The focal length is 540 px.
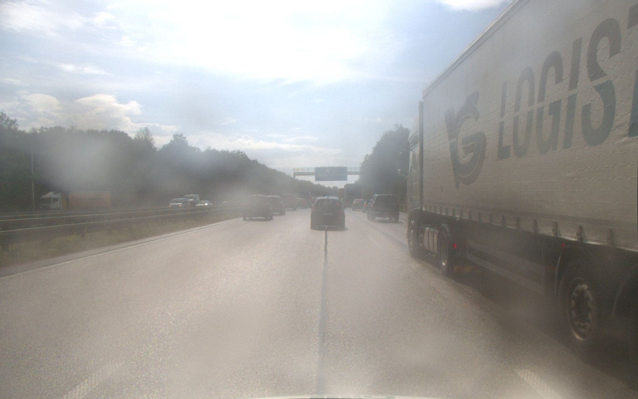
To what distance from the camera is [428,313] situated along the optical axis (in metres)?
7.30

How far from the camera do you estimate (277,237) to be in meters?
21.0

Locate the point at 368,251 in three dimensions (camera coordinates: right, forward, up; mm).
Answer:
(1306, 15854, -1562)

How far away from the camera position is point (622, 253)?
436 cm

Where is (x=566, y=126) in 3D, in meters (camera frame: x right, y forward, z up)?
(2.51, 5.54, 0.69)

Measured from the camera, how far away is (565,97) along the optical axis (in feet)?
18.4

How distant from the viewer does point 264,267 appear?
463 inches

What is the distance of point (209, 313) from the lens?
712cm

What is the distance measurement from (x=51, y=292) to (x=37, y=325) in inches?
102

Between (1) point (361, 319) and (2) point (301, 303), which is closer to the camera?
(1) point (361, 319)

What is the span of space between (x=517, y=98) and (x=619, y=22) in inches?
89.3

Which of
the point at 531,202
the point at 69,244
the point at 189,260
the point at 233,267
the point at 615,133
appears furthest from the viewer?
the point at 69,244

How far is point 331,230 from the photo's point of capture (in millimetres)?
25914

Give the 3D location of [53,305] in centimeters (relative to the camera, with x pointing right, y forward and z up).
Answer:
(-378, 751, -146)

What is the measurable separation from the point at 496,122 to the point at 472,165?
53.7 inches

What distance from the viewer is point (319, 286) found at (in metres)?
9.49

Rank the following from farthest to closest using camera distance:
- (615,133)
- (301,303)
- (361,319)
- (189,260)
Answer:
1. (189,260)
2. (301,303)
3. (361,319)
4. (615,133)

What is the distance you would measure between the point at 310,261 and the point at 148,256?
4.29 meters

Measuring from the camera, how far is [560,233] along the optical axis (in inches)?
226

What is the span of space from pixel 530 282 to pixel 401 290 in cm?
240

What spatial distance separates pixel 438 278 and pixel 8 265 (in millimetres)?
8946
